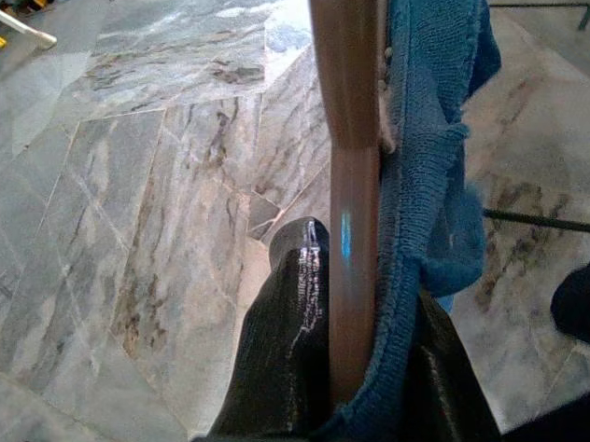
**Question:** farther from camera: the point at x=29, y=354 than the point at x=217, y=39?
**Answer:** no

**Question:** The point at x=218, y=343 vs the point at x=116, y=64, which is nearer the lens? Use a full sentence.
**Answer:** Between the point at x=218, y=343 and the point at x=116, y=64, the one closer to the camera is the point at x=218, y=343.

**Question:** From where this photo was taken, how far away is the point at x=150, y=313 in cm? Roughly is fine. Use a full sentence.
**Answer:** The z-distance from the camera to the point at x=150, y=313 is 87 centimetres.

**Question:** How far does the camera sit from the point at x=303, y=138 in cm? Roughly is fine. Use a full sentence.
**Answer:** The z-distance from the camera to the point at x=303, y=138 is 98 centimetres.

**Question:** How far is the point at x=217, y=39 from the point at x=218, y=343 in cm? Roughly is fine. Use a full sentence.
**Answer:** As the crow flies, the point at x=217, y=39 to the point at x=218, y=343 is 95 centimetres.

**Question:** How far away from the viewer does the point at x=484, y=142 sit in cm? Roughly is fine. Use a full sentence.
**Answer:** The camera sees the point at x=484, y=142 at a depth of 86 centimetres.

